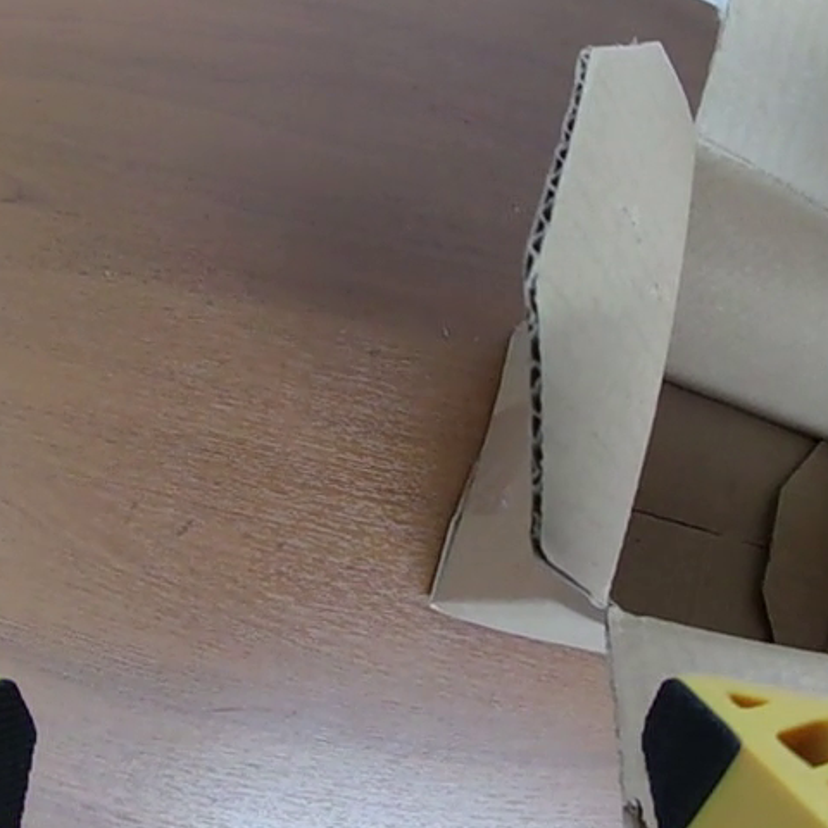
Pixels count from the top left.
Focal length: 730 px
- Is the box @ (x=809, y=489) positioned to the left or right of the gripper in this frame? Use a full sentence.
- The side of the gripper that the box @ (x=809, y=489) is on is the right.
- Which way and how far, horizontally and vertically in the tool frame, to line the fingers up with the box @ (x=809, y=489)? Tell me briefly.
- Shift 24.8 centimetres to the right and 12.5 centimetres down.
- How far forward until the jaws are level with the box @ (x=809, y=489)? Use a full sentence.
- Ignoring sideways offset, the box @ (x=809, y=489) is ahead of the fingertips along the gripper's pointing direction by 19.7 centimetres.
